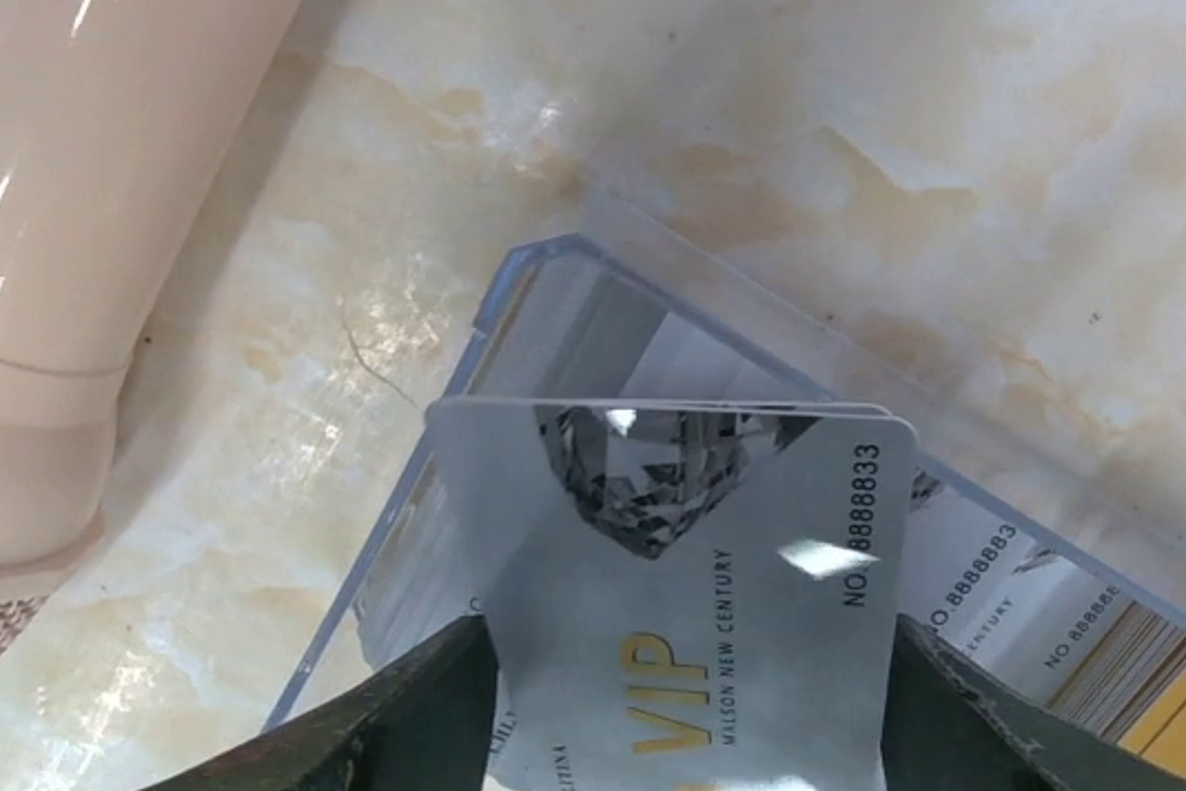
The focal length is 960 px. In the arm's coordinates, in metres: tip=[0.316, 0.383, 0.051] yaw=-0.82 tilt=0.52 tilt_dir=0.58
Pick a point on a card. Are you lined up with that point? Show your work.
Card: pixel (677, 535)
Spot straight below the gripper: (682, 630)
Offset right in the image: about -0.002 m
Offset up in the image: about 0.025 m
Image right, in the arm's axes = (cos(yaw), sin(yaw)) = (cos(-0.82), sin(-0.82)) = (0.682, -0.731)
Image up, in the arm's axes = (-sin(yaw), cos(yaw)) = (0.731, 0.682)
Move = offset right * image right + offset up * image up = -0.002 * (0.682, -0.731) + 0.025 * (0.731, 0.682) = (0.017, 0.019) m
New position = tip + move = (0.316, 0.383) + (0.017, 0.019) = (0.333, 0.402) m
Length of the move = sqrt(0.017^2 + 0.019^2) = 0.025 m
Lined up (within 0.02 m)? 0.025 >= 0.02, so no
